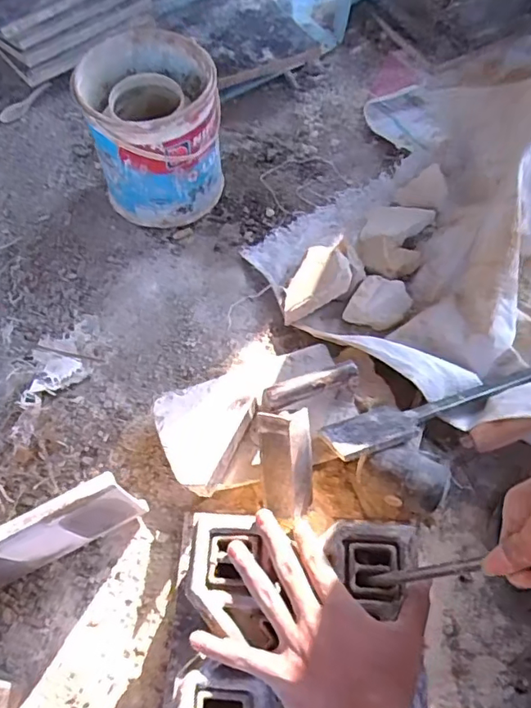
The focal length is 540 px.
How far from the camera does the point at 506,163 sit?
0.768 meters

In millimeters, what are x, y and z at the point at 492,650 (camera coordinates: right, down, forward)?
(233, 304, 552)

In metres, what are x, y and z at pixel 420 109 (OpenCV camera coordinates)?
(0.261, -0.411, 0.924)

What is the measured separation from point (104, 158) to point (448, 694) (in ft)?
2.425

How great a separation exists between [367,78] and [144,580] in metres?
0.887

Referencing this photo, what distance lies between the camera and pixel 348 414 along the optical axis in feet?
2.117

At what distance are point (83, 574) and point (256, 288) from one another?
424 mm

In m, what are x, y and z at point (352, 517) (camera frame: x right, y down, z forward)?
(0.096, 0.181, 0.599)

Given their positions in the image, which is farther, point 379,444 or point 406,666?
point 379,444

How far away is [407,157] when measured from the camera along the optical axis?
867 mm

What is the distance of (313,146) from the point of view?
912 mm

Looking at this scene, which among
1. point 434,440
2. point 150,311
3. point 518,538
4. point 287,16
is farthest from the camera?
point 287,16

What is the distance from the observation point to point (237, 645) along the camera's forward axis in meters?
0.427

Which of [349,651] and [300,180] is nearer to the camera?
[349,651]

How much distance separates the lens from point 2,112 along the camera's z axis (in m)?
0.928

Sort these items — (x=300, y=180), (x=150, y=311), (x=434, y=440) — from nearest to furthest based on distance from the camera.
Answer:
1. (x=434, y=440)
2. (x=150, y=311)
3. (x=300, y=180)

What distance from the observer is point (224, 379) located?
66.8cm

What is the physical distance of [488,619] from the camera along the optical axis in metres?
0.566

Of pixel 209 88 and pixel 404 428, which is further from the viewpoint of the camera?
pixel 209 88

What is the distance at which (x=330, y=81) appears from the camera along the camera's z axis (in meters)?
0.969

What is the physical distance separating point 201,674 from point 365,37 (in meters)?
1.056

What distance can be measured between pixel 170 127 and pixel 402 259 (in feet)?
1.137

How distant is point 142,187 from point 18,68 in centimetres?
39.5
